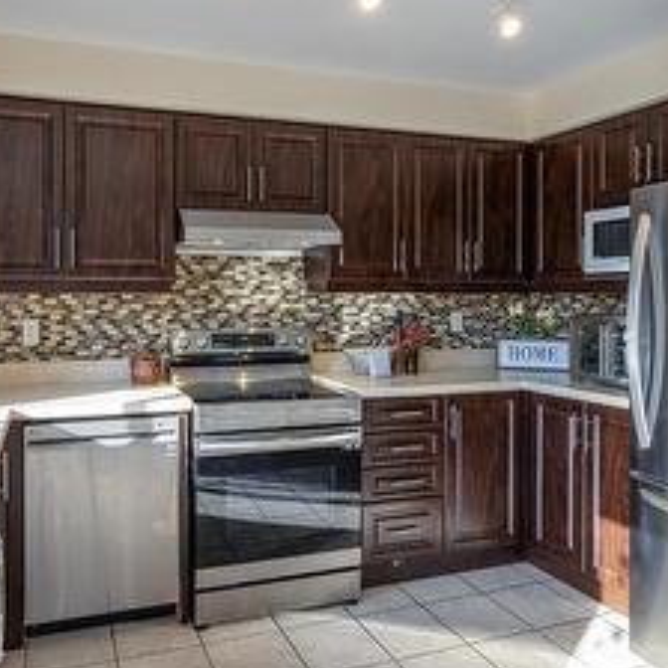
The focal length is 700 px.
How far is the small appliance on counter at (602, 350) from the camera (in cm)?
329.3
